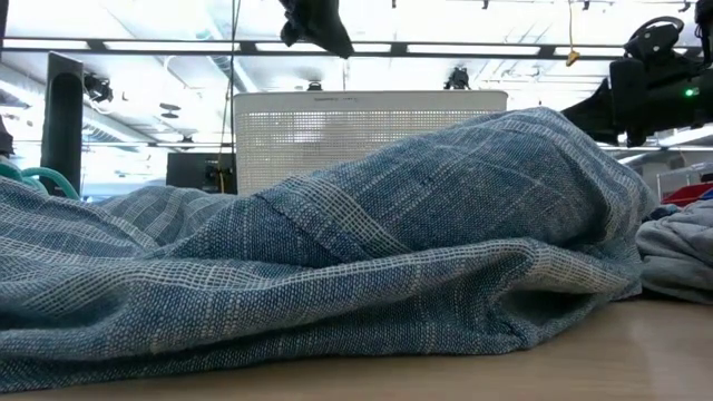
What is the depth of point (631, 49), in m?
0.410
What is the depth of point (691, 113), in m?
0.377
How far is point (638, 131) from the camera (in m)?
0.466
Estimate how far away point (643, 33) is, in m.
0.391
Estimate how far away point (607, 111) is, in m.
0.394
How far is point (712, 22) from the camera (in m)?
0.377
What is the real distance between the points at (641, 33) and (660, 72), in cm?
4.7
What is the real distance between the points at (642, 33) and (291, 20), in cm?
45.6
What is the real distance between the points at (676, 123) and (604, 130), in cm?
7.1
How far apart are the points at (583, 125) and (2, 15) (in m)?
0.681
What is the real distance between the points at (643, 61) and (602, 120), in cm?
7.7
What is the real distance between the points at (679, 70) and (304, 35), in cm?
45.7
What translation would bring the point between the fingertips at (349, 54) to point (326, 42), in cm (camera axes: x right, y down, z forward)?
-3.3, -1.5, -0.3
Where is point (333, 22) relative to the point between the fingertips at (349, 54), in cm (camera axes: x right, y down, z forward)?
-2.1, -3.0, -3.4
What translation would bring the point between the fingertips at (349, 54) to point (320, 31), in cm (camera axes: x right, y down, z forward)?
-4.0, -1.5, -4.0
